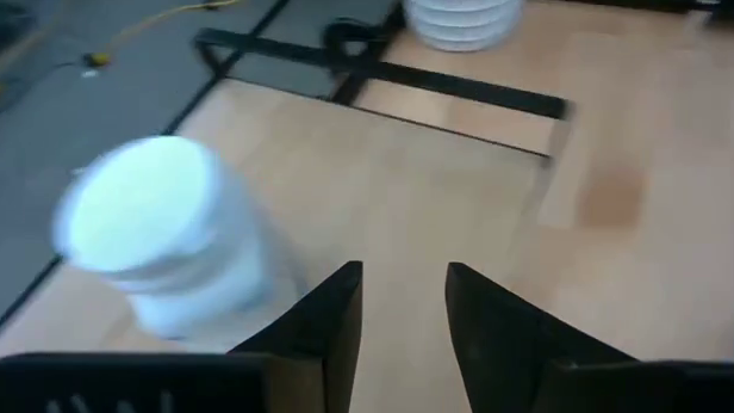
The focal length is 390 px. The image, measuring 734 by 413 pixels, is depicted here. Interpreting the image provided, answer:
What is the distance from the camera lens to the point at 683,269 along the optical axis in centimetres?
28.3

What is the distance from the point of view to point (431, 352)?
14.0cm

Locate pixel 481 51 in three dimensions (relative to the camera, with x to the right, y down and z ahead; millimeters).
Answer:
(132, -176, 442)

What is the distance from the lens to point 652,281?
0.282 m

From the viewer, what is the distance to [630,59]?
1.318ft

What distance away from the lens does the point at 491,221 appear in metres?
0.164

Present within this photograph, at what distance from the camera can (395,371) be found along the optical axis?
0.138 metres

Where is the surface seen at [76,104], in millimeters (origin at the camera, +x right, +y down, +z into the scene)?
(-1398, -491, 1868)

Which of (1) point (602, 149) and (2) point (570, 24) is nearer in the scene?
(1) point (602, 149)

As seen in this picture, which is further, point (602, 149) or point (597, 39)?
point (597, 39)

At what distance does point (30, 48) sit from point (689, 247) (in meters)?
3.018

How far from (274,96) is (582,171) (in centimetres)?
27.2

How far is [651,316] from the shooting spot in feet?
0.882

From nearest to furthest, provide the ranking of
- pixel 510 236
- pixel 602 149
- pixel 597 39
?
1. pixel 510 236
2. pixel 602 149
3. pixel 597 39

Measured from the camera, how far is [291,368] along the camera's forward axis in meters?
0.042

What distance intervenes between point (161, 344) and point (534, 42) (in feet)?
1.512

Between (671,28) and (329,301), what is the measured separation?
0.523 metres
